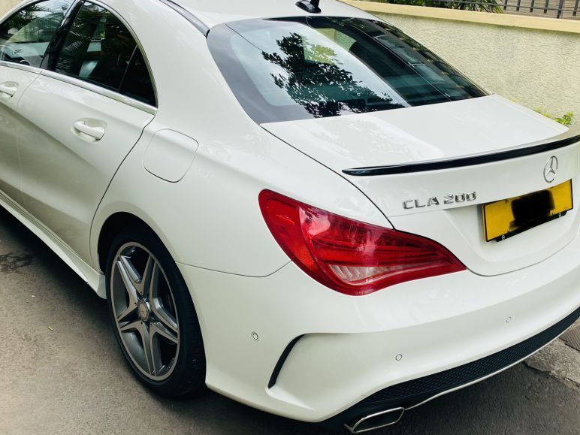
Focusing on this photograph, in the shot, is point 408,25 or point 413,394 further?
point 408,25

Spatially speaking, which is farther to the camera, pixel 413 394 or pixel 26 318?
pixel 26 318

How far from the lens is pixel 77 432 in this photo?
8.03 feet

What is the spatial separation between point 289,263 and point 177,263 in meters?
0.51

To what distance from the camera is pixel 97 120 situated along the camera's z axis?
109 inches

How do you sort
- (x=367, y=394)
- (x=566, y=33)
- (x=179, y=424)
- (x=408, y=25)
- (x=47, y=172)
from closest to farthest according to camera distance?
(x=367, y=394), (x=179, y=424), (x=47, y=172), (x=566, y=33), (x=408, y=25)

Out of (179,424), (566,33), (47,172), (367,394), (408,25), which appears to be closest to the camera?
(367,394)

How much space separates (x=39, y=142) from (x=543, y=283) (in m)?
2.40

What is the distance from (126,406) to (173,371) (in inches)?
12.7

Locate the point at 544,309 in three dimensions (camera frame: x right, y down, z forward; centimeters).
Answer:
(87, 31, 224)

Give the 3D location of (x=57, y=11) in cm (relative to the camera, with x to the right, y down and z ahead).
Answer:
(-126, -112, 340)

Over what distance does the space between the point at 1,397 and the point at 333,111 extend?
176 cm

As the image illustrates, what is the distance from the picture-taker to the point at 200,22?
8.55ft

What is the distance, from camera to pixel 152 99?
258 cm

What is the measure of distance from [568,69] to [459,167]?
3.65 meters

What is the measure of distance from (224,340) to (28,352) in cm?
126

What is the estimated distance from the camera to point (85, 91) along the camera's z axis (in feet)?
9.73

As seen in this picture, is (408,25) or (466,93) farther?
(408,25)

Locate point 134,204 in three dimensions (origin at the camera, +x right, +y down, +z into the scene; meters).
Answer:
(-0.59, -0.05, 2.43)

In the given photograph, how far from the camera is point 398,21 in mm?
6093

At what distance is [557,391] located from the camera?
9.49ft

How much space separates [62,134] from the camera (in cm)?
297

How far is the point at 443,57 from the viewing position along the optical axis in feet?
19.2
